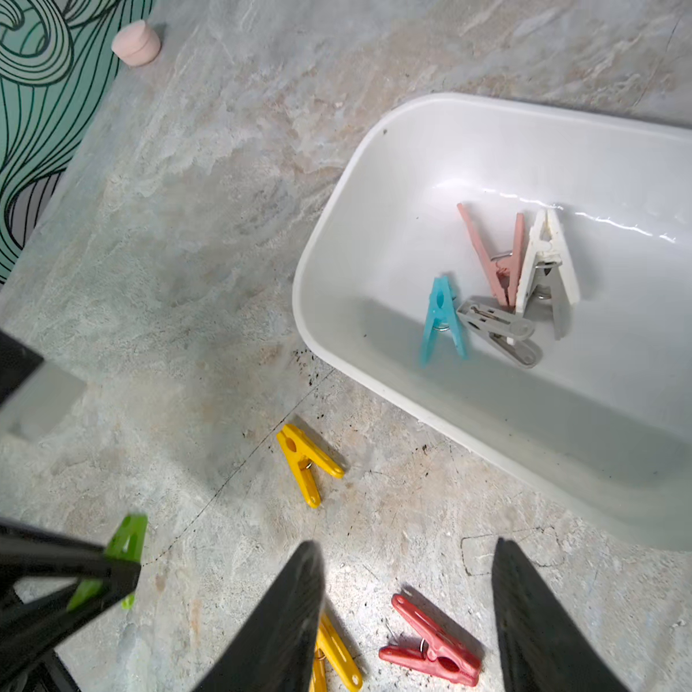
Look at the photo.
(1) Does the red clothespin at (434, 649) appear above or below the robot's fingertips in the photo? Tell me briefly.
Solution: The red clothespin at (434, 649) appears below the robot's fingertips in the photo.
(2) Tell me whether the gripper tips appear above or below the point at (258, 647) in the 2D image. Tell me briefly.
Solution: The gripper tips appear above the point at (258, 647) in the 2D image.
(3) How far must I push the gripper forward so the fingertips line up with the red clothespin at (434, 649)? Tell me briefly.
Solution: It's 56 mm.
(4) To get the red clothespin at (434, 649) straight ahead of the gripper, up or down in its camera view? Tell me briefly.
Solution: Down, in its own frame.
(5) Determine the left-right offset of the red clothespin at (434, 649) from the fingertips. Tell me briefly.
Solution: Best guess: 19 mm to the right.
